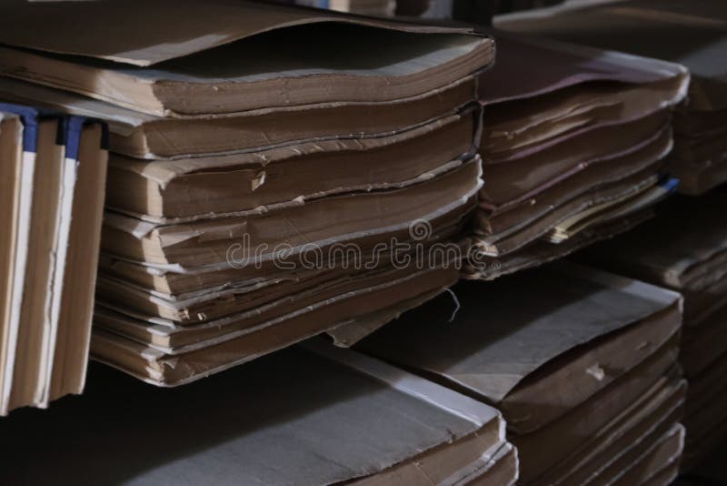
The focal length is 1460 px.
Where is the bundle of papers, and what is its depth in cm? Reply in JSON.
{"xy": [567, 149], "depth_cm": 142.9}
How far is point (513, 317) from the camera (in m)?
1.49
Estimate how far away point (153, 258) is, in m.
1.09
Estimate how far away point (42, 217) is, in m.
1.05
